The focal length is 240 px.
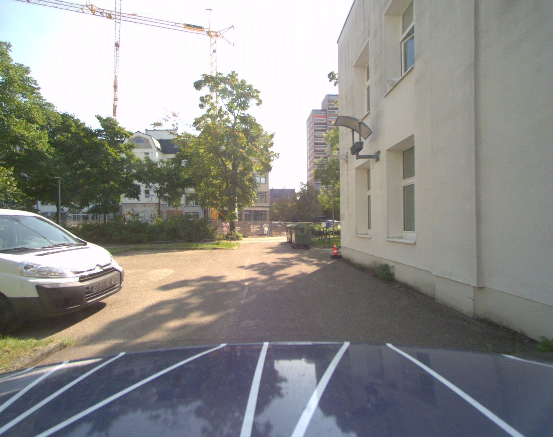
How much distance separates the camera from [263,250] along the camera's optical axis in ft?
44.1

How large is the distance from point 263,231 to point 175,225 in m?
13.0

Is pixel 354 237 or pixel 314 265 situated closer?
pixel 354 237

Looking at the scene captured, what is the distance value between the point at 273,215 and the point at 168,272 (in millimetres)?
63179

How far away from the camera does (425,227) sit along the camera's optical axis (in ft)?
15.2

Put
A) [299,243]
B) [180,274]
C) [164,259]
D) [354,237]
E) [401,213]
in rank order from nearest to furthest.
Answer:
[401,213] < [180,274] < [354,237] < [164,259] < [299,243]

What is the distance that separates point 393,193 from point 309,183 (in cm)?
5688

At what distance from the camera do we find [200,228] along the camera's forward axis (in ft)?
63.3

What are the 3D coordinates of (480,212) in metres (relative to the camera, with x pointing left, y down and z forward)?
(-2.84, -0.08, 3.45)

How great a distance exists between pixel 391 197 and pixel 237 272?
505 centimetres

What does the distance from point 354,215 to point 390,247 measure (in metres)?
2.21

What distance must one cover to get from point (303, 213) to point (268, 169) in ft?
129

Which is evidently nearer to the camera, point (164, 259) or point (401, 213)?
point (401, 213)

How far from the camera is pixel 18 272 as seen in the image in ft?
10.4

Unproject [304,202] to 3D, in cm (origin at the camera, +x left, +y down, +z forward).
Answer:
(-797, -443, 6718)

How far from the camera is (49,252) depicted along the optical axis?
4.03 metres

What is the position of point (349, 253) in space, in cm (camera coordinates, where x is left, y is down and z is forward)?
(-258, 122, 848)

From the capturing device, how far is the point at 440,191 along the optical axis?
414 cm

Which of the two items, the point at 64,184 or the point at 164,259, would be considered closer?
the point at 164,259

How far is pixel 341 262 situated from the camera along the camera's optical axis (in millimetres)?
9386

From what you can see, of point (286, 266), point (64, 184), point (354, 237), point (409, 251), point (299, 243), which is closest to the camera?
point (409, 251)

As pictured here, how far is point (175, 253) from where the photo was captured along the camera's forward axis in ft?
40.4

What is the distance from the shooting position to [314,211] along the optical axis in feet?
196
